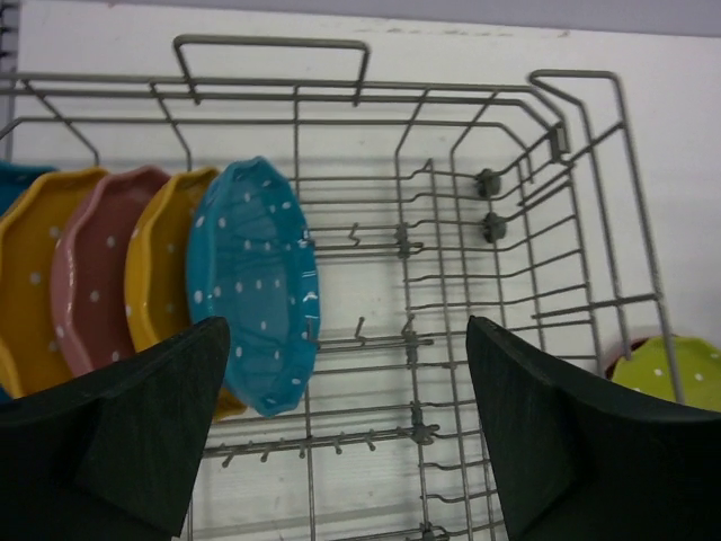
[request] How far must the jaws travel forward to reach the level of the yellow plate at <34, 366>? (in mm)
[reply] 39 millimeters along the approach axis.
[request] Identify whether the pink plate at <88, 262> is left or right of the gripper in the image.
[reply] The answer is left.
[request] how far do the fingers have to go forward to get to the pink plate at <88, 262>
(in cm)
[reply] It's 9.4 centimeters.
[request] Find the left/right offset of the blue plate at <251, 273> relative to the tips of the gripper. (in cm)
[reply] Just about 7.6 centimeters to the left.
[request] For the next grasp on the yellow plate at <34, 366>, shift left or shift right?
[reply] Looks like left.
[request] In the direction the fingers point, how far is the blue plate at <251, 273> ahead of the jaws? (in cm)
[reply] About 12.4 centimeters, forward only.
